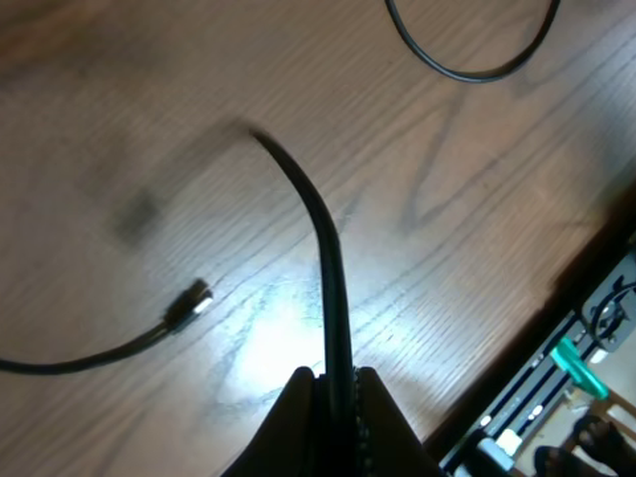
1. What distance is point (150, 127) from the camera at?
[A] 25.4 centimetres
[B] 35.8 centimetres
A
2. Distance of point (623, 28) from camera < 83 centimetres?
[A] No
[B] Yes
B
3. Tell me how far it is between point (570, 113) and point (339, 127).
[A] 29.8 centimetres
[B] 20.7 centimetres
B
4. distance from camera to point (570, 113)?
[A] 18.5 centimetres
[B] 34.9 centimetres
B
